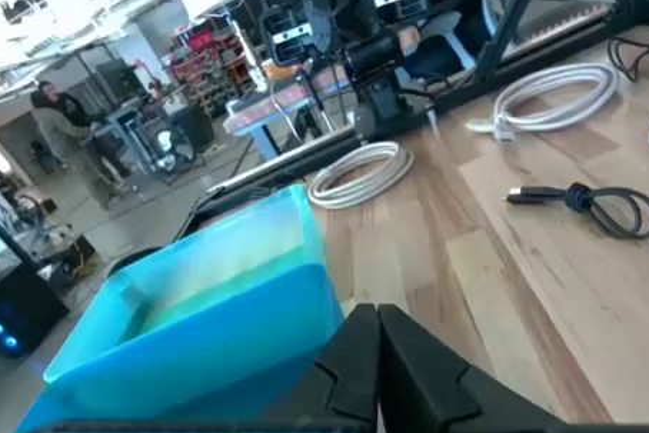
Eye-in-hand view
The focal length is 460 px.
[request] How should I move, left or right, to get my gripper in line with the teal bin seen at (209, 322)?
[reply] left
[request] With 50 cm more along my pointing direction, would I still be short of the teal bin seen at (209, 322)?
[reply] no
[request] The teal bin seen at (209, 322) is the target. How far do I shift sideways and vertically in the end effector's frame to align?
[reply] 11.4 cm to the left and 11.9 cm down
